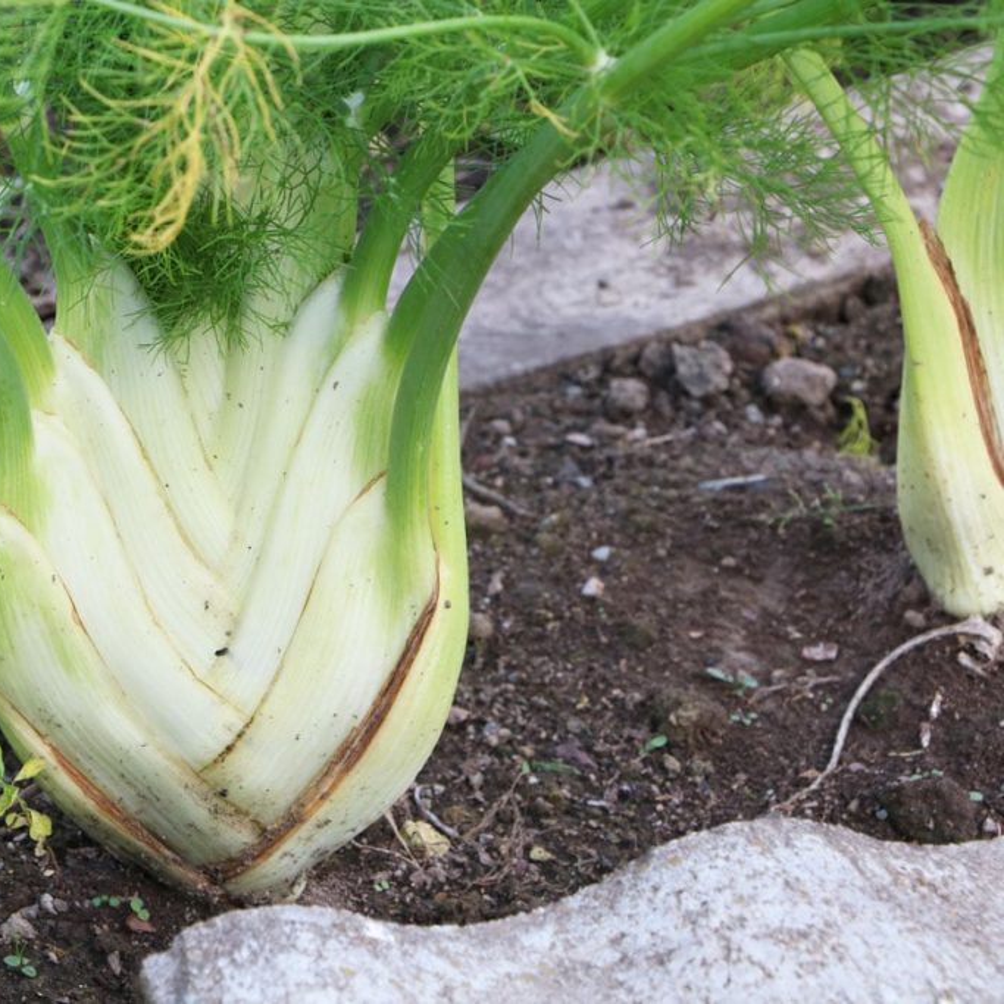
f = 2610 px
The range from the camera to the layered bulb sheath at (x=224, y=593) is 547mm.
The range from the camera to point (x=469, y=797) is 605mm.
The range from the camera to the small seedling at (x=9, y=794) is 544mm.
